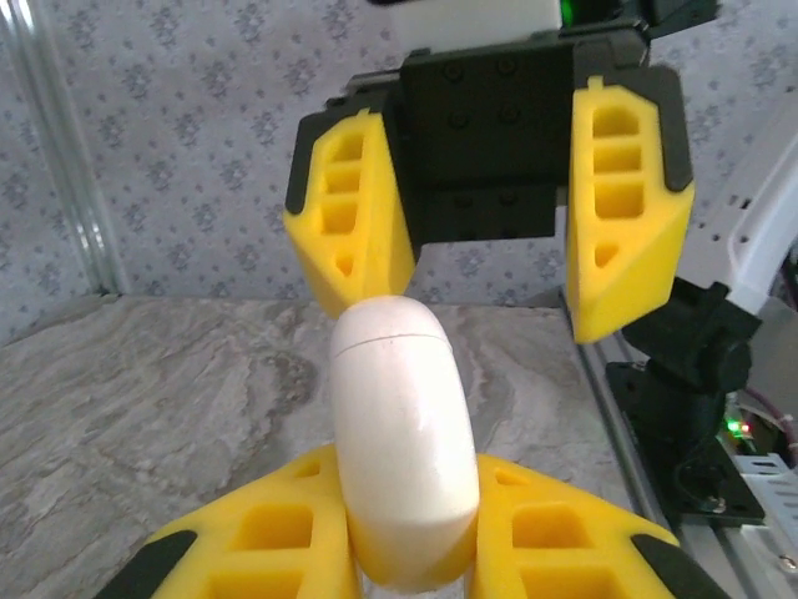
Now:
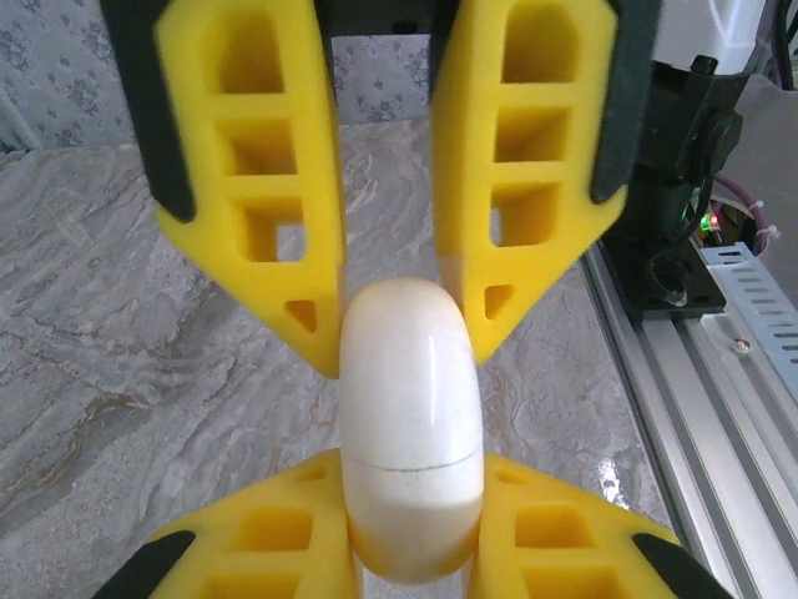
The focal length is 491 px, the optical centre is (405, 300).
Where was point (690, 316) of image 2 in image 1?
[729, 525]
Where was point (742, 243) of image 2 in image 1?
[776, 455]
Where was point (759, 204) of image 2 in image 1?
[788, 417]
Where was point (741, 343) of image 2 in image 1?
[786, 561]
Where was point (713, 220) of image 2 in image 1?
[744, 428]
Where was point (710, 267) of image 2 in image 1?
[744, 476]
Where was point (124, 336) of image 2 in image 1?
[178, 477]
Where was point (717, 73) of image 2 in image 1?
[729, 299]
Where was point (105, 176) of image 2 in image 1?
[183, 325]
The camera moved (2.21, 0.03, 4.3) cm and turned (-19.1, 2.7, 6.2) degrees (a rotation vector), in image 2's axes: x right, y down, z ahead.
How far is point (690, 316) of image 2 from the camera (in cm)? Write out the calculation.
In image 1: (729, 525)
Lens distortion: small
Without the rotation = (729, 525) rotated by (19.1, -2.7, -6.2) degrees = (686, 314)
Parallax in x = 686 - 690 = -4 px, too small to triangulate
Estimated depth: about 35.4 cm
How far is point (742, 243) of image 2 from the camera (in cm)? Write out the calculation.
In image 1: (776, 455)
Lens distortion: small
Without the rotation = (776, 455) rotated by (19.1, -2.7, -6.2) degrees = (734, 248)
Parallax in x = 734 - 742 = -8 px, too small to triangulate
Estimated depth: about 40.4 cm
